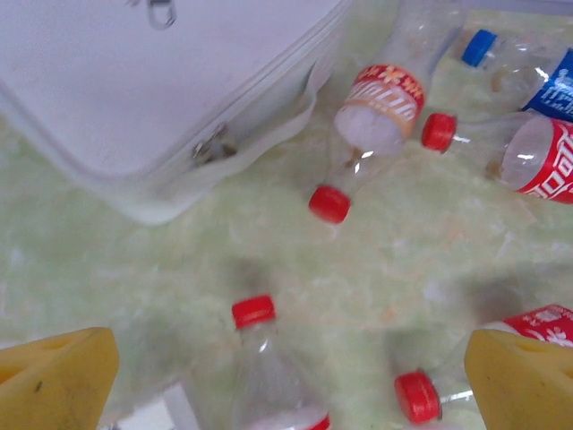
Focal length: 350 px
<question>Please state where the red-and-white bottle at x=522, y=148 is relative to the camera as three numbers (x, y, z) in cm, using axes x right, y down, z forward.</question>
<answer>(18.3, -5.2, 27.0)</answer>
